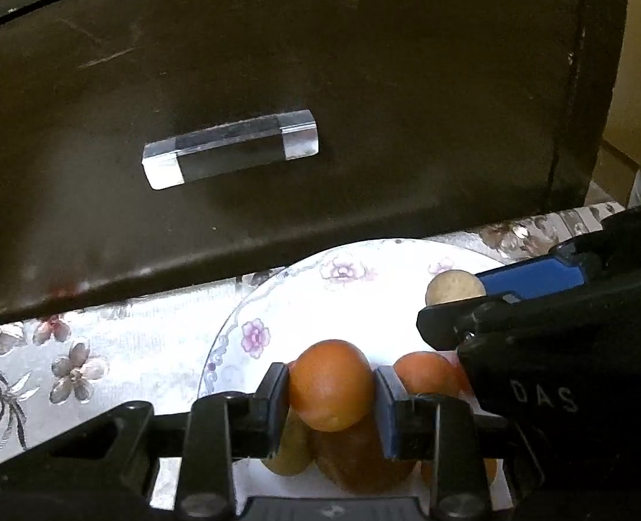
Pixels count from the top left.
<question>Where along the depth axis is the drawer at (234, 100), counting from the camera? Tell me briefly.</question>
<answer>Depth: 21.3 cm.</answer>
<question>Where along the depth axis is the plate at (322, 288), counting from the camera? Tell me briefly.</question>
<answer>Depth: 24.4 cm.</answer>
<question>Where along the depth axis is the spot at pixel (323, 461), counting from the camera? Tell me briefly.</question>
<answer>Depth: 16.7 cm.</answer>
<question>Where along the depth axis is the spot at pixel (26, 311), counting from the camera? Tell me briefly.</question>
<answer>Depth: 26.0 cm.</answer>
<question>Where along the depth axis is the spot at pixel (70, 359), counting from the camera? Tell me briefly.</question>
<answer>Depth: 23.8 cm.</answer>
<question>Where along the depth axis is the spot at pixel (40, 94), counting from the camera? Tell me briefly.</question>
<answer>Depth: 17.9 cm.</answer>
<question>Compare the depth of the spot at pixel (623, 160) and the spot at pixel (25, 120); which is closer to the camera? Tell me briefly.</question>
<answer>It's the spot at pixel (25, 120).</answer>
